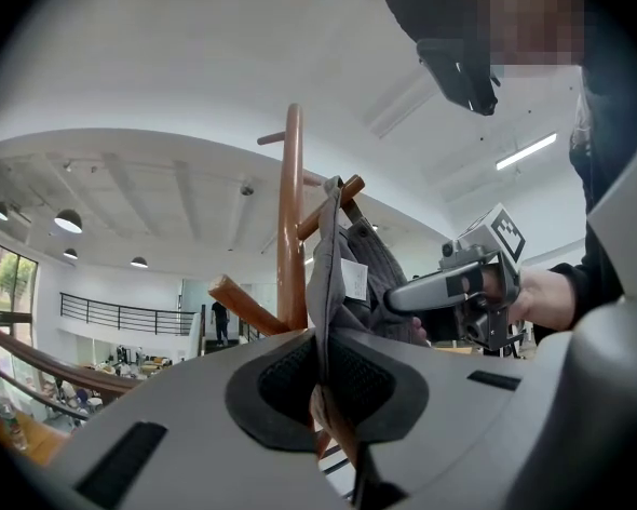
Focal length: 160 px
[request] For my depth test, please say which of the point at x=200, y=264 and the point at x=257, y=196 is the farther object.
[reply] the point at x=200, y=264
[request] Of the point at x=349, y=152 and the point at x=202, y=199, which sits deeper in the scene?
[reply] the point at x=202, y=199
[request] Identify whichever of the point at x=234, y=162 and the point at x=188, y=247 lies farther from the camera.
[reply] the point at x=188, y=247
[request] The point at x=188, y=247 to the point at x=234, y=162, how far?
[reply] around 587 centimeters
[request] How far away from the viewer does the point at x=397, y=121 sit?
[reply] around 151 centimeters
